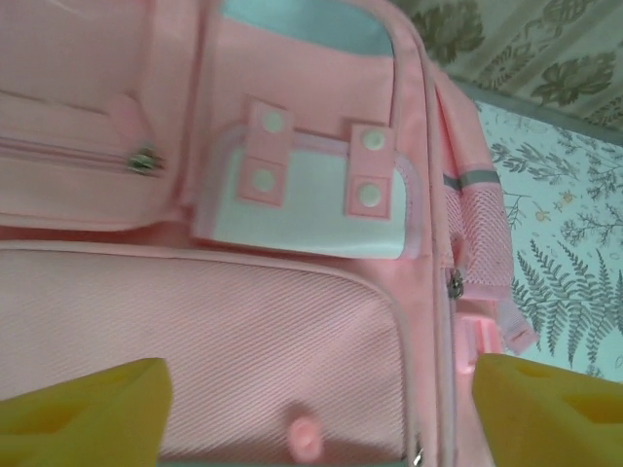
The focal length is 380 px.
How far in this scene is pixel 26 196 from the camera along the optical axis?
16.4cm

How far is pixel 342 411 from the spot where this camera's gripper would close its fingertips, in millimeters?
95

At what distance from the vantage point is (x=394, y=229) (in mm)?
205

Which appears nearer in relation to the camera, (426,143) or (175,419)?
(175,419)

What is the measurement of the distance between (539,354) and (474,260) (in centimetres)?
11.2

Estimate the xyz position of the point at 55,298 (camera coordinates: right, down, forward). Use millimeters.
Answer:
(-108, 27, 157)

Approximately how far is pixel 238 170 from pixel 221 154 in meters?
0.013

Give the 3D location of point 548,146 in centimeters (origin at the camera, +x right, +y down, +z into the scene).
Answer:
(22.1, -8.3, 35.6)

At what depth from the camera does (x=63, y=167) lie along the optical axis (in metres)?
0.172

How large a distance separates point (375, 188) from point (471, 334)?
0.100m

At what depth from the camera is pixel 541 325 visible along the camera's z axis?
294 mm

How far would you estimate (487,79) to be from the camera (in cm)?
36.8

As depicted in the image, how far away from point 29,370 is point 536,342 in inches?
12.51

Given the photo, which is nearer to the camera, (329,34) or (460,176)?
(329,34)

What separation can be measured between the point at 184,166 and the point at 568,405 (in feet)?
0.591

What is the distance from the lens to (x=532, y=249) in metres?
0.314

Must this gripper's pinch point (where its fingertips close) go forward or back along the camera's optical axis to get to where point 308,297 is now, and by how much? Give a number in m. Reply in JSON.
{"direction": "forward", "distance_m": 0.084}

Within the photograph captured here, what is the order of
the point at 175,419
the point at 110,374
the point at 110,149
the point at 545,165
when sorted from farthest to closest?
1. the point at 545,165
2. the point at 110,149
3. the point at 175,419
4. the point at 110,374

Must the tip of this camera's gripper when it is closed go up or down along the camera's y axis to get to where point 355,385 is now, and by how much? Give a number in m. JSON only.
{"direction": "down", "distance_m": 0.037}

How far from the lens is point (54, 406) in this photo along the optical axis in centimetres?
7.2

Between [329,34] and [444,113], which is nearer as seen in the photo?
[329,34]

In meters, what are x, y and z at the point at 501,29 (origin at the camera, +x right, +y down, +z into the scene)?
(0.157, -0.172, 0.316)

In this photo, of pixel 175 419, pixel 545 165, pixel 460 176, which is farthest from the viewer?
pixel 545 165

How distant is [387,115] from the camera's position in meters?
0.228

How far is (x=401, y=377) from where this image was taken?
0.610 feet

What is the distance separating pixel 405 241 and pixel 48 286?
6.64 inches

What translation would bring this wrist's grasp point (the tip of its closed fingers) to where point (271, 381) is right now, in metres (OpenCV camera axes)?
(-0.021, 0.031, 0.073)
